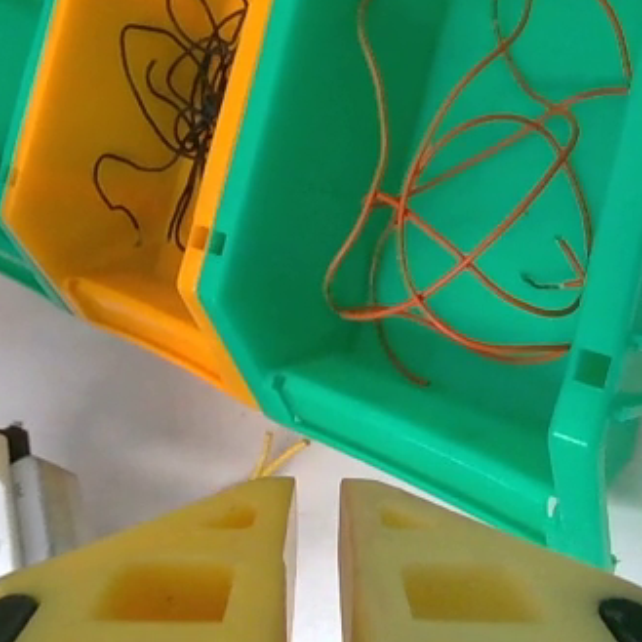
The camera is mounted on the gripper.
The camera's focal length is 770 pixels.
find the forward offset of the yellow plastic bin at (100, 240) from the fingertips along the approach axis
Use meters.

0.228 m

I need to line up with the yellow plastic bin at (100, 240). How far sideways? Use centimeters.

left: 9.3 cm

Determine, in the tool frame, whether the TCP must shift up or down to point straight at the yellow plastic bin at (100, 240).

down

